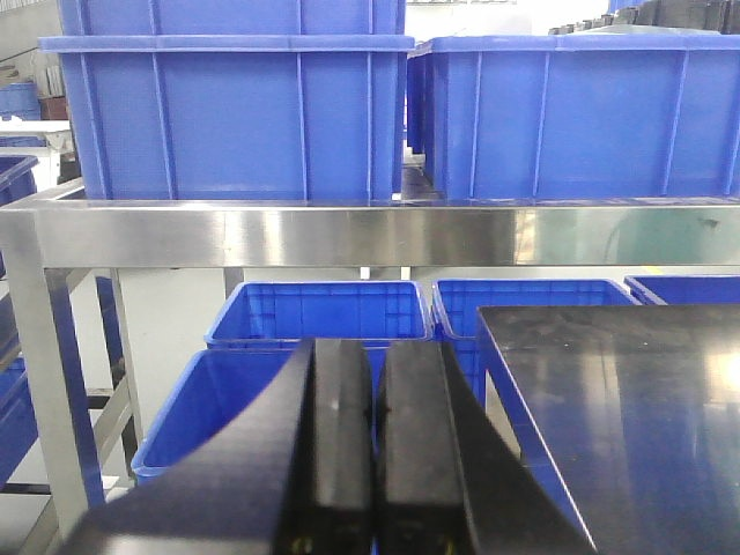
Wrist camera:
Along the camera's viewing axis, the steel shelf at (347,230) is 21.3 in out.
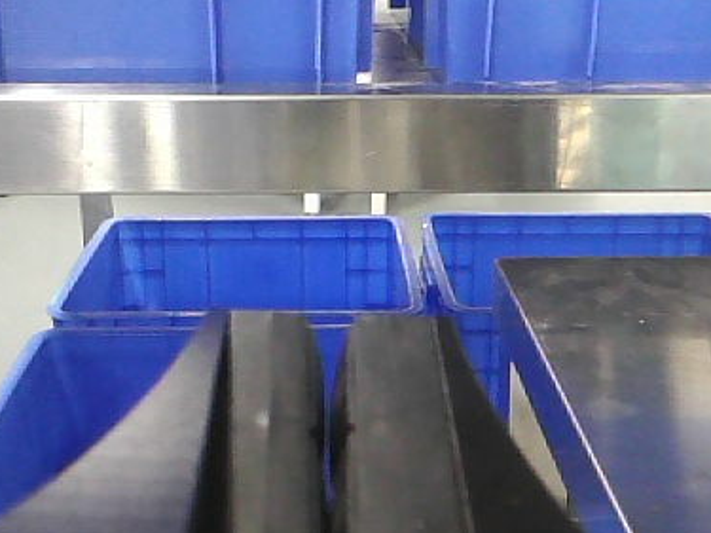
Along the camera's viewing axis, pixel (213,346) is 4.4 in out.
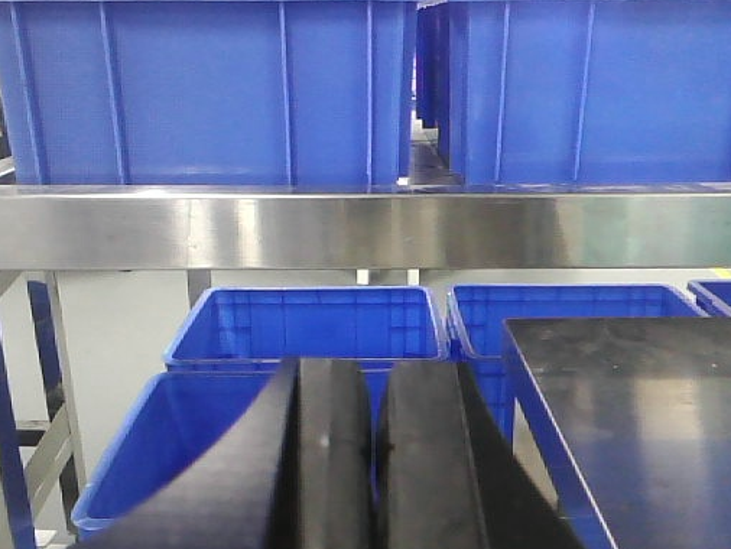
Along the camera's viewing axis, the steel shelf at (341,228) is 21.3 in out.
